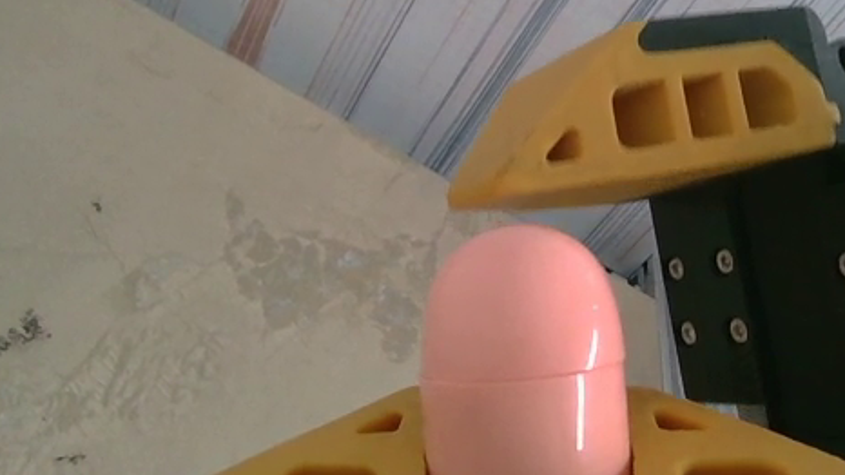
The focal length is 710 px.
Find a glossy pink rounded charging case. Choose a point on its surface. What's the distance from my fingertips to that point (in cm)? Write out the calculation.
Where the fingertips would meet: at (539, 429), depth ≈ 9.3 cm
Glossy pink rounded charging case: at (524, 397), depth ≈ 7.0 cm
Ahead = object depth − fingertip depth = 7.0 − 9.3 = -2.3 cm
Right of the fingertips ≈ -0.2 cm
Down from the fingertips ≈ -1.2 cm
Total distance = √(ahead² + right² + down²) = √((-2.3)² + (-0.2)² + (-1.2)²) = 2.6 cm
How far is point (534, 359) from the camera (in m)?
0.071
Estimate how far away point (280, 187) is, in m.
0.547
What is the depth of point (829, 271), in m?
0.144
